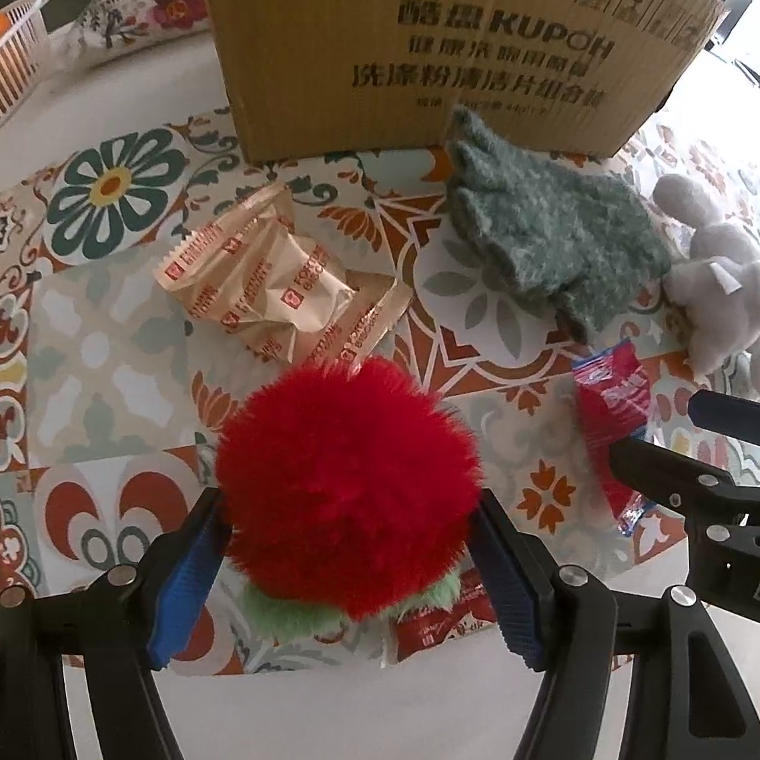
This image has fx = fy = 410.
I need the width of the fluffy red pompom. Answer in inches.

approx. 2.6 in

i need the depth for the fluffy red pompom
Answer in inches.

approx. 3.4 in

